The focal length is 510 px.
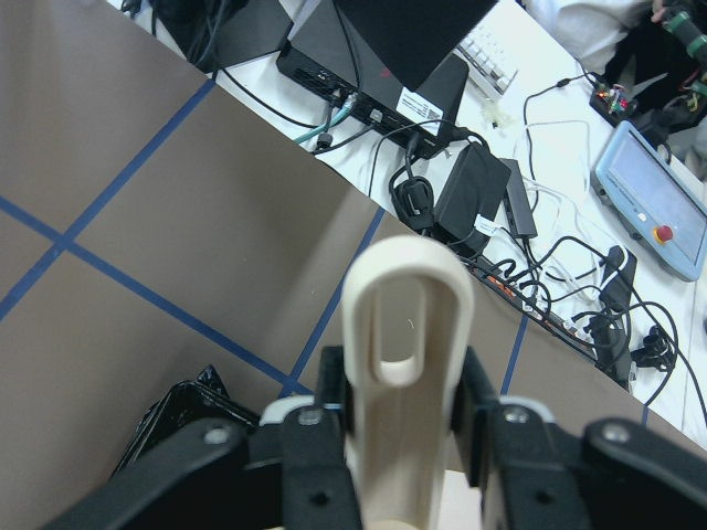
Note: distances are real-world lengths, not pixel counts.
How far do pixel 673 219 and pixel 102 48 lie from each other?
1037mm

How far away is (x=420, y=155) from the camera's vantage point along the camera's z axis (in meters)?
0.796

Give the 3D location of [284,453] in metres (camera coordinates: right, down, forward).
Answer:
(-0.014, 0.036, 0.097)

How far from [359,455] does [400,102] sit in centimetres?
66.9

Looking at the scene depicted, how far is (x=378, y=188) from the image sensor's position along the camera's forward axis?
29.30 inches

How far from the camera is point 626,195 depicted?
3.199 ft

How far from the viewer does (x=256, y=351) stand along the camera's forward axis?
0.525m

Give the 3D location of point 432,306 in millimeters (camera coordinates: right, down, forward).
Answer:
(20, 11, 137)

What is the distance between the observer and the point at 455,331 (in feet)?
0.434

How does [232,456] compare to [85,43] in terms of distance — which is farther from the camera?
[85,43]

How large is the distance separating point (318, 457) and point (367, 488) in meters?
0.086

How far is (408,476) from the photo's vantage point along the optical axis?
168mm

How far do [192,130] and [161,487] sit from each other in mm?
549

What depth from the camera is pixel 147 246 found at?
0.509 m

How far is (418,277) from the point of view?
0.127 metres

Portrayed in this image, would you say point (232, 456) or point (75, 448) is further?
point (75, 448)

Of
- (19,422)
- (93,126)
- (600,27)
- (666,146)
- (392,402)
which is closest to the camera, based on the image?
(392,402)

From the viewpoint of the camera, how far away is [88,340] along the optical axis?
45.4 centimetres

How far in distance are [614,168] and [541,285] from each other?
358 mm

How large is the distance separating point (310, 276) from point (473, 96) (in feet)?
1.697

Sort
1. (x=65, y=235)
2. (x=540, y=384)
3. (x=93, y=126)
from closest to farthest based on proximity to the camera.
(x=65, y=235) → (x=93, y=126) → (x=540, y=384)

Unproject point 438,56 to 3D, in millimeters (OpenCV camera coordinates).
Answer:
(86, -224, 553)

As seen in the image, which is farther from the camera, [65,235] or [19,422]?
[65,235]
